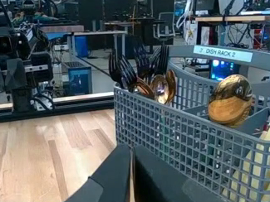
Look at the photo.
How far does the silverware at column 229, row 99 sit from the surface at column 149, row 132? Roughly is fine.
Answer: 16 centimetres
I want to know how far the silverware at column 229, row 99 is from the camera. Roughly is fine.
Answer: 31 centimetres
closest to cam between the surface at column 191, row 141 and the surface at column 149, row 132?
Answer: The surface at column 191, row 141
Has the surface at column 137, row 120 got more than 96 centimetres of space between it and the camera?
Answer: No
From this vantage point, how far off is the surface at column 60, row 25? Roughly is fine.
Answer: 218 centimetres
distance from camera to the surface at column 219, row 184? Roughly is fine.
Answer: 34 centimetres
